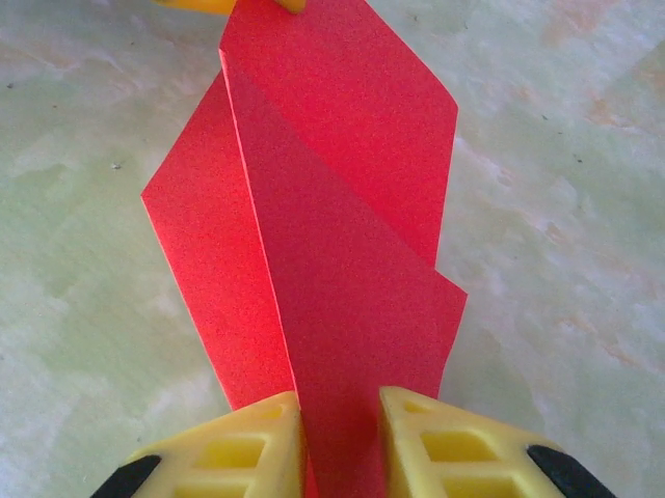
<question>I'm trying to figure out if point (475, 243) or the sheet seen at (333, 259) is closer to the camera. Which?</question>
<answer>It's the sheet seen at (333, 259).</answer>
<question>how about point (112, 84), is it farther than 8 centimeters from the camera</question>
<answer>Yep</answer>
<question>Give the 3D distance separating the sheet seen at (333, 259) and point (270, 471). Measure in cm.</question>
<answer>Straight line: 5.4 centimeters.</answer>
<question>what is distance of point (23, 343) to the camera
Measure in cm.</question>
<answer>Around 10.2 centimeters.</answer>
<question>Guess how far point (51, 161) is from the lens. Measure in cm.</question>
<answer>Close to 12.3 centimeters.</answer>
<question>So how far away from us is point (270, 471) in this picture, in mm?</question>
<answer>Looks like 60 millimeters.</answer>
